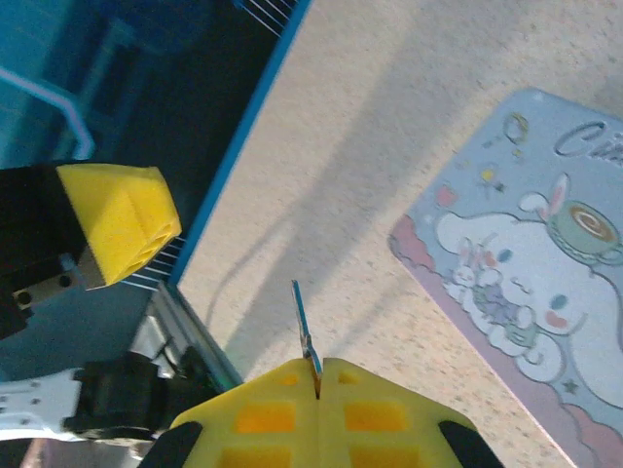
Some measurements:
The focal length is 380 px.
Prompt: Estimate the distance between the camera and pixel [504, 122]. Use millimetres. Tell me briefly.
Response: Approximately 226 mm.

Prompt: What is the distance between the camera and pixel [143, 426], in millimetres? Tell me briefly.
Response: Maybe 386 mm.

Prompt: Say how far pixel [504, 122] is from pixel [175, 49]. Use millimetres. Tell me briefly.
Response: Roughly 595 mm.

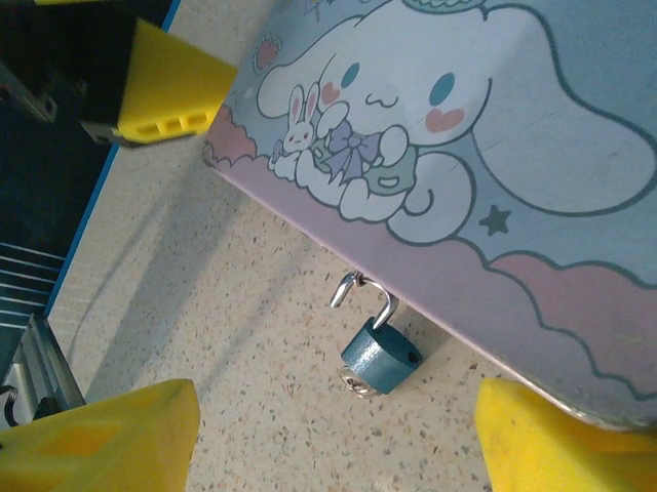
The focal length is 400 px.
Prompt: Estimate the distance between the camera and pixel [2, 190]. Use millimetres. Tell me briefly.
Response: Approximately 531 mm.

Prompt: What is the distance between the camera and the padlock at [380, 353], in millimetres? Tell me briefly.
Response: Maybe 146 mm.

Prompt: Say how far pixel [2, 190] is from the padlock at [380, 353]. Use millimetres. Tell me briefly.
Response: Roughly 608 mm.

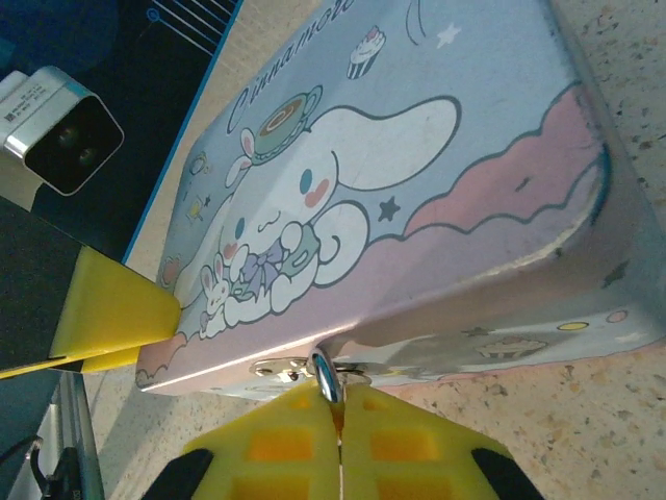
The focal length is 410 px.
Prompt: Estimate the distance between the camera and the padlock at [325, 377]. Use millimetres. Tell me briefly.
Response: Approximately 85 mm.

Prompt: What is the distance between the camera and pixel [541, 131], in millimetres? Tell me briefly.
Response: Maybe 63 mm.

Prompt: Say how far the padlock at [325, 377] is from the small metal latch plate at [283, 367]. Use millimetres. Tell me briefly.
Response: Roughly 28 mm.

